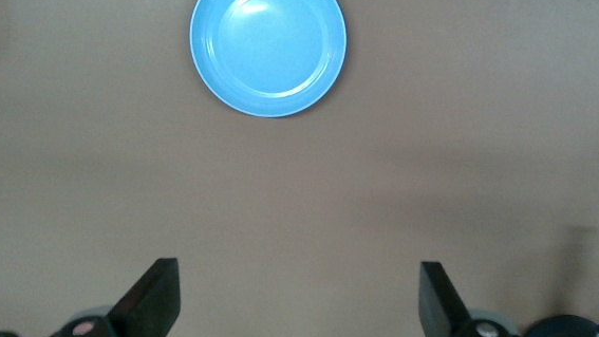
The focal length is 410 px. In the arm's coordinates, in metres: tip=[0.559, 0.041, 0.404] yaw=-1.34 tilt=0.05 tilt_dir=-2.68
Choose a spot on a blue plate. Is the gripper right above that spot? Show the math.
Blue plate: pixel (267, 22)
Spot straight below the gripper: (316, 117)
Error right in the image ≈ -0.060 m
Error up in the image ≈ 0.128 m
Image right, in the arm's axes = (cos(yaw), sin(yaw)) = (cos(-1.34), sin(-1.34)) = (0.229, -0.973)
Image up, in the arm's axes = (-sin(yaw), cos(yaw)) = (0.973, 0.229)
Move = error right * image right + error up * image up = -0.060 * (0.229, -0.973) + 0.128 * (0.973, 0.229) = (0.111, 0.088) m
Target = tip + move = (0.559, 0.041) + (0.111, 0.088) = (0.670, 0.129) m
Distance to move = sqrt(0.111^2 + 0.088^2) = 0.142 m
Lined up (within 0.02 m)? 0.142 >= 0.02, so no
